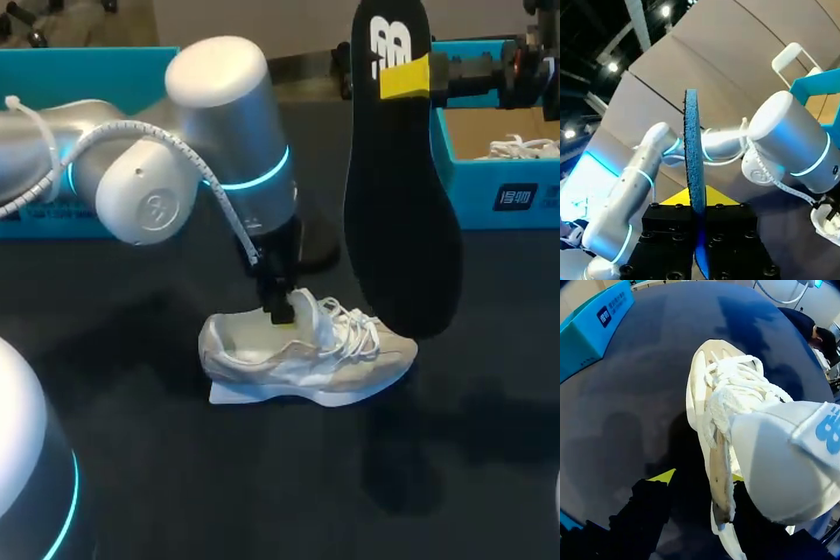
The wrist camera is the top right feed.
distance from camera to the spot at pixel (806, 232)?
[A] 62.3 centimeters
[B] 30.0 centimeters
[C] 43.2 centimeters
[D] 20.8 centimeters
C

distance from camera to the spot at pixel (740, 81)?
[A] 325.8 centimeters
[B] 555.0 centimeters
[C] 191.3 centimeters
C

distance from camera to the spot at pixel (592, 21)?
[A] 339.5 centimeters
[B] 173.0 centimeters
A

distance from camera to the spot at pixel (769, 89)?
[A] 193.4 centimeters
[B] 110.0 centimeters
A

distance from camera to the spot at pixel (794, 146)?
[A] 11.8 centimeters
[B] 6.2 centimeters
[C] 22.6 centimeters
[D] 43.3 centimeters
C

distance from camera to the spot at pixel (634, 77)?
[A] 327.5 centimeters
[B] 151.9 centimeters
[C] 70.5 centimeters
B

